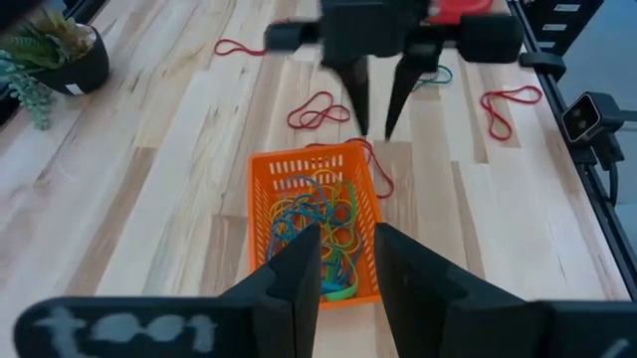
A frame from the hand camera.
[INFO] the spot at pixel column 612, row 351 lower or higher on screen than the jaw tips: Lower.
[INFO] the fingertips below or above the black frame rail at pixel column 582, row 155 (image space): Below.
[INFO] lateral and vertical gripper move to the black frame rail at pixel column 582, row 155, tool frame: Right by 29.1 cm; down by 4.1 cm.
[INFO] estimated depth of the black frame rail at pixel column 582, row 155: 36.8 cm.
